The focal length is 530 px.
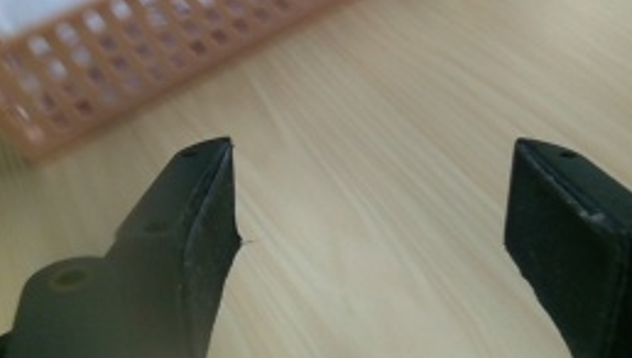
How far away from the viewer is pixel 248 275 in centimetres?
24.9

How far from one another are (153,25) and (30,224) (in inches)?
5.04

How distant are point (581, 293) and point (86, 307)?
67 millimetres

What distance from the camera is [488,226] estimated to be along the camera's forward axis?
24.1 cm

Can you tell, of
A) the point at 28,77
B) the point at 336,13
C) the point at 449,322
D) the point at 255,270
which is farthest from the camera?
the point at 336,13

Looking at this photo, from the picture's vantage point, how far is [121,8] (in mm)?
304

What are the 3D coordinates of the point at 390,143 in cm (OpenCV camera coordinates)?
(4.0, -1.9, 28.1)

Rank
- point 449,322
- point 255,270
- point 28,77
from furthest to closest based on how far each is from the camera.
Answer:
point 28,77 > point 255,270 > point 449,322

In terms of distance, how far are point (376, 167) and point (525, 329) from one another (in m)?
0.103

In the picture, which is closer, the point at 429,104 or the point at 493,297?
the point at 493,297

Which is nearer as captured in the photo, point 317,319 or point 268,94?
point 317,319

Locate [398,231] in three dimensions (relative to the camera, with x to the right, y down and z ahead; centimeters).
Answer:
(3.8, 2.4, 24.9)

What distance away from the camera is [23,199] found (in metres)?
0.305

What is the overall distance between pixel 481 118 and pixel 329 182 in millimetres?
88

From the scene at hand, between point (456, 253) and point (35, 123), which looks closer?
point (456, 253)

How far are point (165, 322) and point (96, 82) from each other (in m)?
0.266

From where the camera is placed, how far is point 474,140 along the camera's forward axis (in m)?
0.272

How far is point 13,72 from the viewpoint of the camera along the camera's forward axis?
276mm

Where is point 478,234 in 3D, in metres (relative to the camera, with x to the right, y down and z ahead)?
(0.073, 0.025, 0.240)

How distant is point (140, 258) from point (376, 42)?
0.286 m

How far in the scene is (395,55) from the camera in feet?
1.057

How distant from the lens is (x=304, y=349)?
0.224 m

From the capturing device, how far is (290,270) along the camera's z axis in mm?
247
